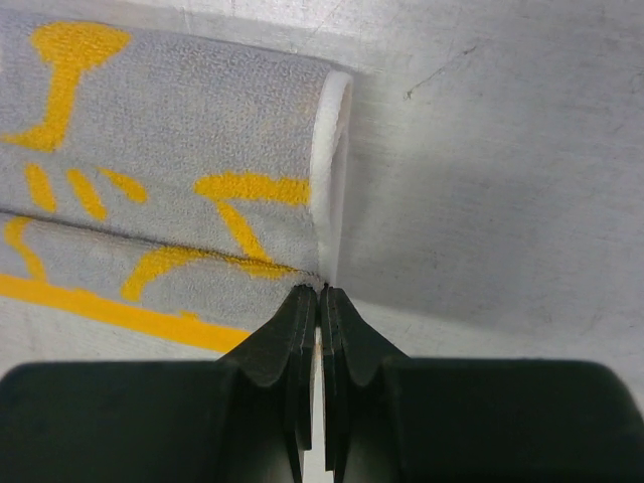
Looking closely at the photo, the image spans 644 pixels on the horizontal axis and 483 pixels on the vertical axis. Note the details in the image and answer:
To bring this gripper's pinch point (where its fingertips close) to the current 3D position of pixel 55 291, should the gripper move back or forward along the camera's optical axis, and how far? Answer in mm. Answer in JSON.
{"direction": "forward", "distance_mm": 24}

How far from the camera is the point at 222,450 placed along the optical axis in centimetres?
3.1

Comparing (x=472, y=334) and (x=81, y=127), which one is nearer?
(x=81, y=127)

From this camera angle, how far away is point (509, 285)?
136 mm

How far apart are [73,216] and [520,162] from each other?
0.522 ft

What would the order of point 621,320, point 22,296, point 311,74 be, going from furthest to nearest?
point 22,296
point 621,320
point 311,74

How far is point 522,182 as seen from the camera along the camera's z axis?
118mm

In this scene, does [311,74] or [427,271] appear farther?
[427,271]

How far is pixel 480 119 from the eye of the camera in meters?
0.113

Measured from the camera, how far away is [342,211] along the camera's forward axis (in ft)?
0.450

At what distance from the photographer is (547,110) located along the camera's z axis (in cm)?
10.7

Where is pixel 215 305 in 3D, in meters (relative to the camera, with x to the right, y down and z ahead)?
(-0.041, 0.026, 0.157)

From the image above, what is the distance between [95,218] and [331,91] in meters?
0.104

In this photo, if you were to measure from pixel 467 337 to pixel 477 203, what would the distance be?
56mm

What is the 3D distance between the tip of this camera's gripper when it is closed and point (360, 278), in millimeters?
19

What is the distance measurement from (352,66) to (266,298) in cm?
8.6

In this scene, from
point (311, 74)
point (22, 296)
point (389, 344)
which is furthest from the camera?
point (22, 296)

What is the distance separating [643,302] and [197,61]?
0.158 m

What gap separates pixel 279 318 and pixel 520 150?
84mm

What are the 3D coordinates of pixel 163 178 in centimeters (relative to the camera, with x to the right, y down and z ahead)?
(-5.0, -2.0, 12.7)

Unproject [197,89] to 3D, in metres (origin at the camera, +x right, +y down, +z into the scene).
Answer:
(-0.035, -0.043, 0.113)

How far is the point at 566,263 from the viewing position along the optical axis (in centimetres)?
12.7

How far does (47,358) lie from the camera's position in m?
0.236

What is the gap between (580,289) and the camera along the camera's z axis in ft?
0.429

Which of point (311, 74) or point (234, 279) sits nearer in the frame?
point (311, 74)

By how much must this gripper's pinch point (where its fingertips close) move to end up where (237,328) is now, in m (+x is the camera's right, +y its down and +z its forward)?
(-0.031, 0.017, 0.013)

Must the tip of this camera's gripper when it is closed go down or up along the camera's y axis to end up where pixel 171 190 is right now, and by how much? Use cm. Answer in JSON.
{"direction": "up", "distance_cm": 3.5}
